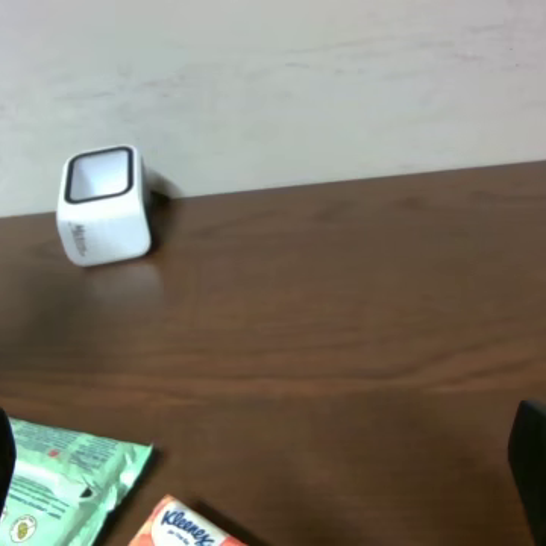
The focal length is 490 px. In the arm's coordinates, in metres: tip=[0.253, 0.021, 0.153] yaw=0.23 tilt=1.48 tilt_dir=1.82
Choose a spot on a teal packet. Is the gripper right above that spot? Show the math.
Teal packet: at (76, 467)
Spot straight below the gripper: below the picture
Error right in the picture ≈ -0.122 m
Error up in the picture ≈ 0.111 m
Picture right, in the arm's axes = (cos(yaw), sin(yaw)) = (cos(0.23), sin(0.23)) = (0.974, 0.228)
Picture up, in the arm's axes = (-sin(yaw), cos(yaw)) = (-0.228, 0.974)
Move = error right · picture right + error up · picture up = -0.122 · (0.974, 0.228) + 0.111 · (-0.228, 0.974) = (-0.144, 0.080) m
New position = tip + move = (0.253, 0.021) + (-0.144, 0.080) = (0.109, 0.101) m
Length of the move = √((-0.144)² + 0.080²) = 0.165 m
Lined up (within 0.02 m)? 0.165 ≥ 0.02, so no
